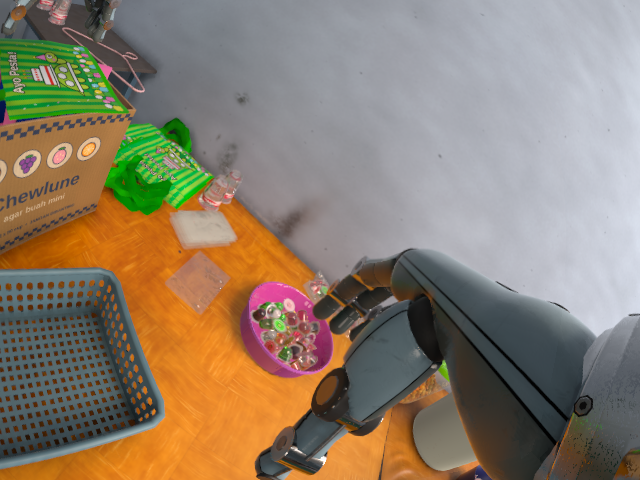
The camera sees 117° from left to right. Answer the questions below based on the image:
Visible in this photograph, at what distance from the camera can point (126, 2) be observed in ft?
2.463

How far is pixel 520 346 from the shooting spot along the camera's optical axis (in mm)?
55

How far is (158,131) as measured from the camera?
0.849 meters

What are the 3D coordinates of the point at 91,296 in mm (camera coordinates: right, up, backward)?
(-342, -85, -377)

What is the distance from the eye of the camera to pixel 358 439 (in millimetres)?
596

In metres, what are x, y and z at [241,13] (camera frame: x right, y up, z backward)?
(-0.225, 0.648, -0.713)

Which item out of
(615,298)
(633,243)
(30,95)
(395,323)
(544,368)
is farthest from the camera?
(615,298)

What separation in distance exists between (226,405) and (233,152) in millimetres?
685

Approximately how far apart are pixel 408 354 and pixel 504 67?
0.833m

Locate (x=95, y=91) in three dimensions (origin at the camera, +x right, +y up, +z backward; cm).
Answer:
(-35.9, 23.8, -37.1)

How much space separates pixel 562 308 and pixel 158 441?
0.486m

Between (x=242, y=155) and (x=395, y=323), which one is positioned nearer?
(x=395, y=323)

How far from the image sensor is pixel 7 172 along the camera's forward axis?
24.9cm

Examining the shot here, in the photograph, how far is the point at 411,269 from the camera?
12.8 cm

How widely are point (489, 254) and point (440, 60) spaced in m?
0.545

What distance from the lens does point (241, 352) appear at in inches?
22.37

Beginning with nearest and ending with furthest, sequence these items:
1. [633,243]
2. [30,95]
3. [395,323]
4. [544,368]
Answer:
[544,368] < [395,323] < [30,95] < [633,243]

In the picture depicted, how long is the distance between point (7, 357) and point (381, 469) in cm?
73.7

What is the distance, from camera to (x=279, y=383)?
57.6cm

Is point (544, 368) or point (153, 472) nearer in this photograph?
point (544, 368)

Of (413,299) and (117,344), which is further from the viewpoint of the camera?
(117,344)

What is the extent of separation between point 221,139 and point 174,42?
1.244ft

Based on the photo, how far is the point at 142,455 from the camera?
0.309 meters
